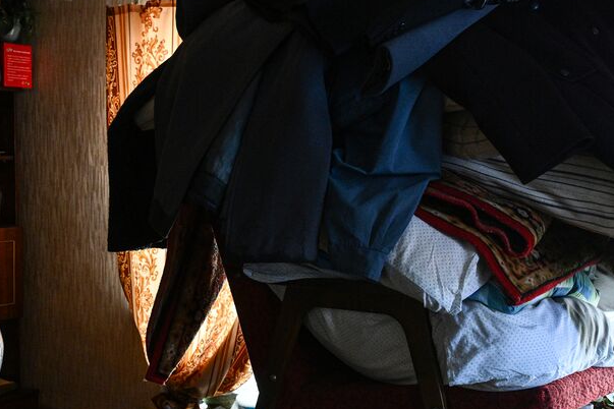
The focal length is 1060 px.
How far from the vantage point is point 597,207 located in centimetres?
198

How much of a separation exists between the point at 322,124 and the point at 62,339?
3899 mm

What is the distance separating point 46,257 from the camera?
18.0 feet

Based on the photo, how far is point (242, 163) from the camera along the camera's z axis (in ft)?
6.33

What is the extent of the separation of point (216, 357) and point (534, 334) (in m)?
2.97

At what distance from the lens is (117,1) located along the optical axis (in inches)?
202

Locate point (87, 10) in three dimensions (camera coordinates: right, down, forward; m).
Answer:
(-1.10, -0.98, 5.29)

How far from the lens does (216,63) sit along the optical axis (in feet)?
6.65

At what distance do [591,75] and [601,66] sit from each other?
5 cm

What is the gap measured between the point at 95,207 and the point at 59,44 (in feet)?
2.83

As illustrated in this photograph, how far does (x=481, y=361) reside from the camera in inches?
82.0

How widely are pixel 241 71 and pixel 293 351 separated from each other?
631 mm

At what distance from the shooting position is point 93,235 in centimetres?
531

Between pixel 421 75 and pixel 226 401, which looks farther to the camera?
pixel 226 401

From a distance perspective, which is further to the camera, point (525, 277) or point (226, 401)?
point (226, 401)

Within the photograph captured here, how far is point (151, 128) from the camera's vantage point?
2.31 m

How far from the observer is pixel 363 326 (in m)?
2.18

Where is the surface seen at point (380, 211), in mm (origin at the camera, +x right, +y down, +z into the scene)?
(127, 13, 1927)

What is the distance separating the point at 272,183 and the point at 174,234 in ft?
2.06

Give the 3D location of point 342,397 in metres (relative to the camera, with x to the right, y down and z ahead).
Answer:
(0.07, 0.40, 2.24)

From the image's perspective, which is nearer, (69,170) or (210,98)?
(210,98)
